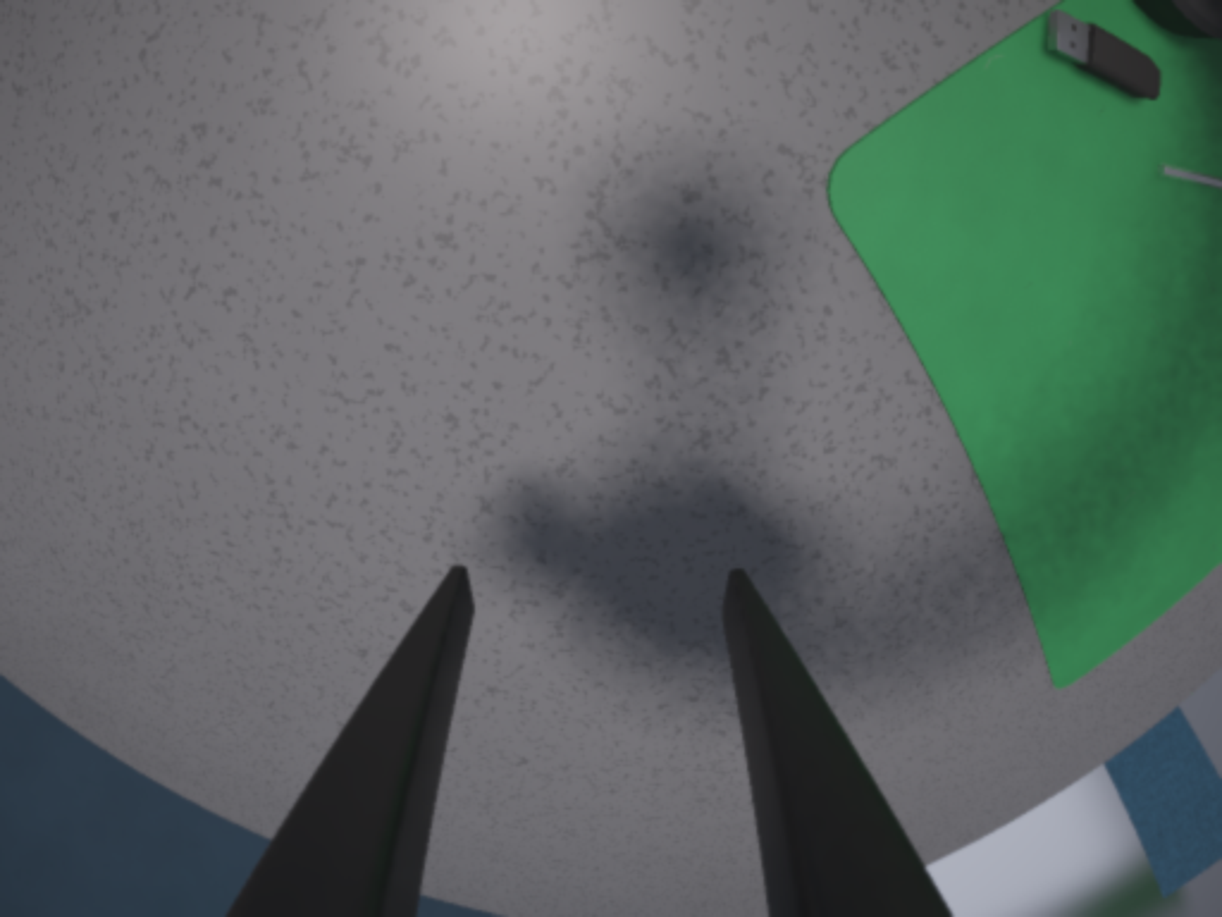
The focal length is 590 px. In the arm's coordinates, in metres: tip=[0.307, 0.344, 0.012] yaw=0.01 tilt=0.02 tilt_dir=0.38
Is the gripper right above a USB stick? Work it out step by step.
USB stick: pixel (1103, 56)
Going straight down, the gripper lands at: (597, 445)
Offset right in the image ≈ 0.133 m
Offset up in the image ≈ 0.131 m
Image right, in the arm's axes = (cos(yaw), sin(yaw)) = (cos(0.01), sin(0.01)) = (1.000, 0.010)
Image up, in the arm's axes = (-sin(yaw), cos(yaw)) = (-0.010, 1.000)
Move = offset right × image right + offset up × image up = 0.133 × (1.000, 0.010) + 0.131 × (-0.010, 1.000) = (0.132, 0.132) m
Goal = tip + move = (0.307, 0.344) + (0.132, 0.132) = (0.439, 0.476) m
Length of the move = √(0.132² + 0.132²) = 0.187 m
Lined up (within 0.02 m)? 0.187 ≥ 0.02, so no
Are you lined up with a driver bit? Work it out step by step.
Driver bit: pixel (1189, 175)
Going straight down, the gripper lands at: (597, 445)
Offset right in the image ≈ 0.191 m
Offset up in the image ≈ 0.110 m
Image right, in the arm's axes = (cos(yaw), sin(yaw)) = (cos(0.01), sin(0.01)) = (1.000, 0.010)
Image up, in the arm's axes = (-sin(yaw), cos(yaw)) = (-0.010, 1.000)
Move = offset right × image right + offset up × image up = 0.191 × (1.000, 0.010) + 0.110 × (-0.010, 1.000) = (0.190, 0.112) m
Goal = tip + move = (0.307, 0.344) + (0.190, 0.112) = (0.497, 0.456) m
Length of the move = √(0.190² + 0.112²) = 0.221 m
Lined up (within 0.02 m)? 0.221 ≥ 0.02, so no
